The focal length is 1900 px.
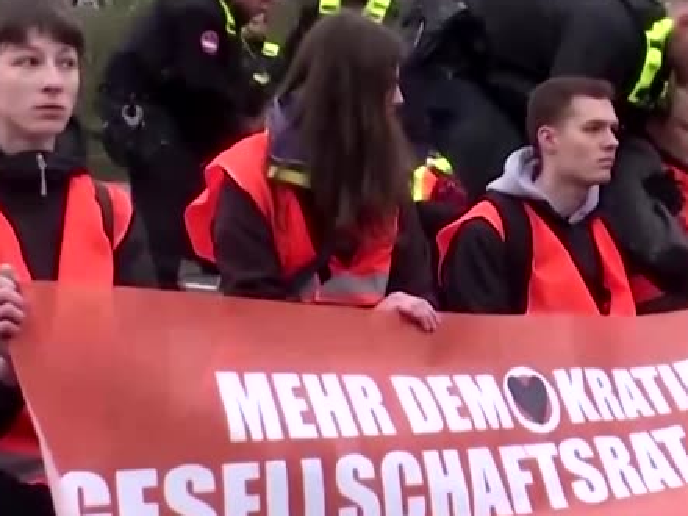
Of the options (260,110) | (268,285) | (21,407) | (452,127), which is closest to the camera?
(21,407)

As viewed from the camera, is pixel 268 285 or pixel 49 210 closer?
pixel 49 210

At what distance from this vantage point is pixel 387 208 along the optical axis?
4.35 m

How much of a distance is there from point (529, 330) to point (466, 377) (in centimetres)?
28

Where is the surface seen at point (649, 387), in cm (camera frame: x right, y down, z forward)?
(73, 31, 451)

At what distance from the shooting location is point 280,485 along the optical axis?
11.9 feet

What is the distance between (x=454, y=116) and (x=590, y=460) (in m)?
1.92

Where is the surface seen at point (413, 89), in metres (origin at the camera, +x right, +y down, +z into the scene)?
(0.22, -0.53, 6.01)

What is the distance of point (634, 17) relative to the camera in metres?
5.41

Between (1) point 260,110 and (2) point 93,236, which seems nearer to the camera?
(2) point 93,236

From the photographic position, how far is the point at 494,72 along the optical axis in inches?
230

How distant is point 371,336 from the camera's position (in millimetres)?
4047

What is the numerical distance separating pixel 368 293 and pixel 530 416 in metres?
0.47

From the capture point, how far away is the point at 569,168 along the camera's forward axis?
469 centimetres

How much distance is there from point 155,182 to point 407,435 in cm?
472

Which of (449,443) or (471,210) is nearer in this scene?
(449,443)

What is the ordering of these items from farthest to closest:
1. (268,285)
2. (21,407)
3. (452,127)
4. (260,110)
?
(260,110) > (452,127) > (268,285) > (21,407)

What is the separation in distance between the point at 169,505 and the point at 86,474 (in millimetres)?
178

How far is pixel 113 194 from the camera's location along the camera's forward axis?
12.3 feet

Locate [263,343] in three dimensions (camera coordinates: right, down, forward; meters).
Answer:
(-0.16, 0.17, 3.83)

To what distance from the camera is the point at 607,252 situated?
16.1 ft

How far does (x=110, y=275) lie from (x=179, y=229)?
4.85 metres

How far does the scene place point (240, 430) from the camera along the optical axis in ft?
12.0
